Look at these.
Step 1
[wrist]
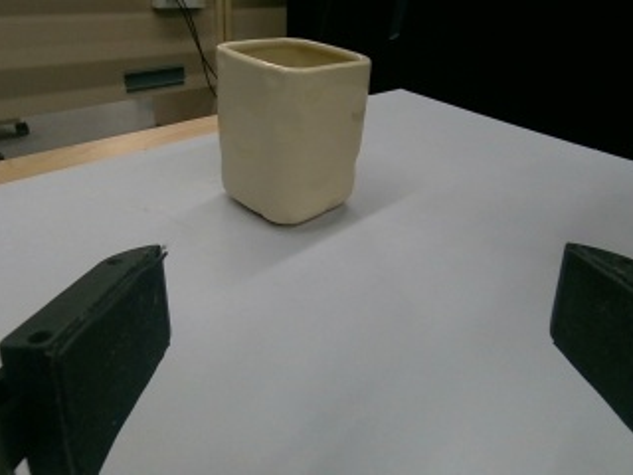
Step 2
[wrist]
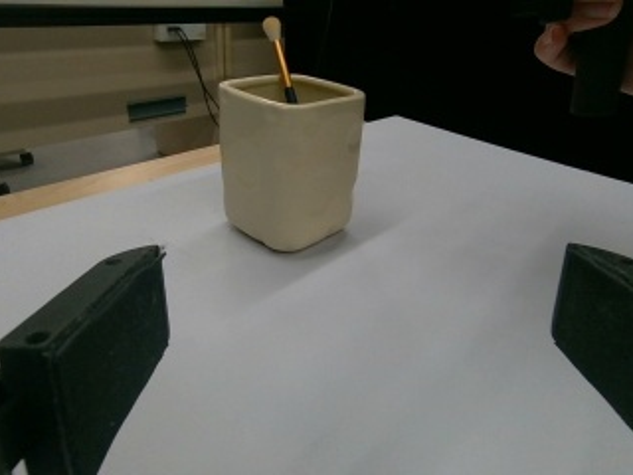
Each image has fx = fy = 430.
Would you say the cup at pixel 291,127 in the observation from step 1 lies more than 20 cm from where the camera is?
Yes.
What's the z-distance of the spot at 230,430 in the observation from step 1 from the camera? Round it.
17 cm.
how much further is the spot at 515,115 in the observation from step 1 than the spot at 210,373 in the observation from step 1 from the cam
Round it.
74 cm.
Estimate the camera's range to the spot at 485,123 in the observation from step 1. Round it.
54 cm.
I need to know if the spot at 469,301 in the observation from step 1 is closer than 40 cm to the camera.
Yes.
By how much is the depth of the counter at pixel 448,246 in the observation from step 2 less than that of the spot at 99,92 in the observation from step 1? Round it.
99 cm.
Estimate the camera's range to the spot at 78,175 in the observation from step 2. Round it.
180 cm.
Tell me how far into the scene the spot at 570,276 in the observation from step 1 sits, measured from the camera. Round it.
9 cm.
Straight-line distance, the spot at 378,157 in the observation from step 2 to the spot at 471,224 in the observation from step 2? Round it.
17 cm.
